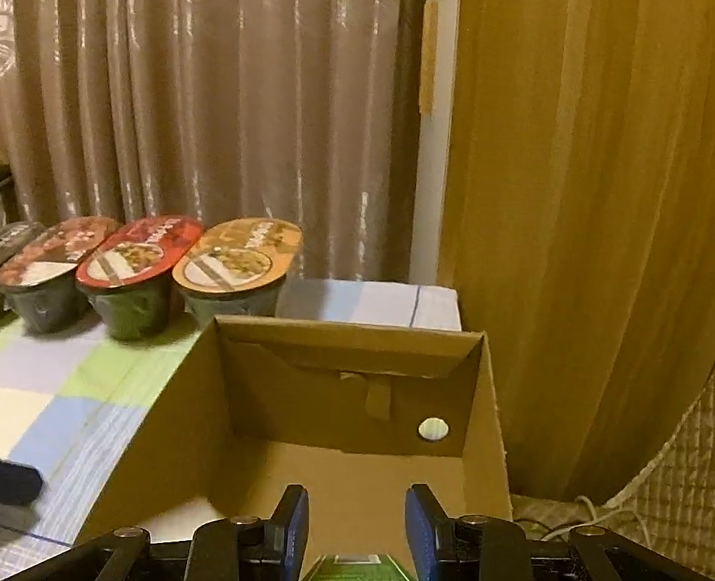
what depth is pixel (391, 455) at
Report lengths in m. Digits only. 0.45
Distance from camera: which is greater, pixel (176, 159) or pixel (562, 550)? pixel (176, 159)
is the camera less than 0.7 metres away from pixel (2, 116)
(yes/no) no
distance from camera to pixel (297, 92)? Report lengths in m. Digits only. 1.57
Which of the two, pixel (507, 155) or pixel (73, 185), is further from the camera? pixel (73, 185)
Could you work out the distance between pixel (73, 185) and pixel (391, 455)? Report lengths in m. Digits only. 1.66
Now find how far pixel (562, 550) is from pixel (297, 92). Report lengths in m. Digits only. 1.64
